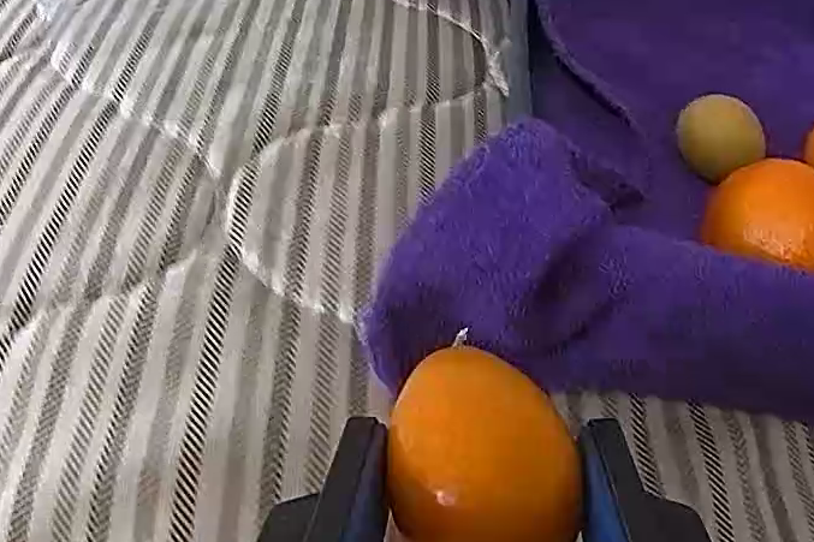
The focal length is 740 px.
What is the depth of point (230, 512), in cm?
12.6
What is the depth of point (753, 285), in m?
0.146
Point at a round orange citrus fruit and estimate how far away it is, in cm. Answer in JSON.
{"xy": [483, 471], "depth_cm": 10.2}
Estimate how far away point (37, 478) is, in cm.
11.8
